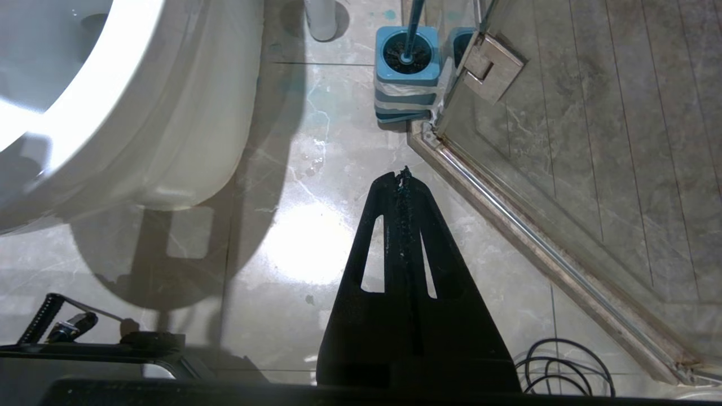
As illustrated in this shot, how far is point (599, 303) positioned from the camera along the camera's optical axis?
59.3 centimetres

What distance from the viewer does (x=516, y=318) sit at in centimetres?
62.7

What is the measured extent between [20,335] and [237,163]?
46.5 cm

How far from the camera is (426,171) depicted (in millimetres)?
693

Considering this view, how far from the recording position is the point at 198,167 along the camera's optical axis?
0.61m

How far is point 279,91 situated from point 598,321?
722mm

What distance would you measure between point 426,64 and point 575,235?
1.166ft

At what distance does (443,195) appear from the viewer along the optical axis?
2.208ft

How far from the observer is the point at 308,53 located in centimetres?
77.2

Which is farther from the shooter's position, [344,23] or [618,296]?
[344,23]

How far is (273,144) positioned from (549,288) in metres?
0.57

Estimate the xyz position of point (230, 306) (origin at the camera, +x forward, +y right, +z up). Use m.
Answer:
(0.638, -0.230, -0.179)

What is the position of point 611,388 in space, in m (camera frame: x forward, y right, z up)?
(0.592, 0.406, -0.302)

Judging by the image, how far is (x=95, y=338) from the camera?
0.63 meters

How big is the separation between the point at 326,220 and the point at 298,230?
0.183ft

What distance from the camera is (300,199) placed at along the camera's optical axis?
68.5 centimetres

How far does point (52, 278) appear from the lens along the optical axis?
0.65 m

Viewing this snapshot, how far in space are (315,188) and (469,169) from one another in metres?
0.28

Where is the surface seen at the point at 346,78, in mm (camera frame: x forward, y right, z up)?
(755, -34, 257)
